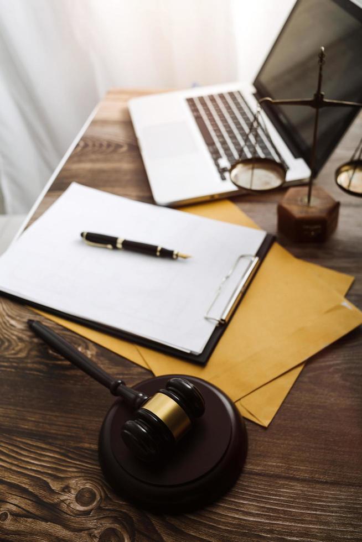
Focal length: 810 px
What does the scale pan at (258,174) measure lengthwise?
~3.0 in
How much is the width of the sound block at (187,459)?
~5.8 in
How wide is the black and gold pen at (130,246) from the gripper's point of view?
~0.4 in
If I'm looking through this camera, how far away is the black and gold pen at (130,246)?
~44.6 in
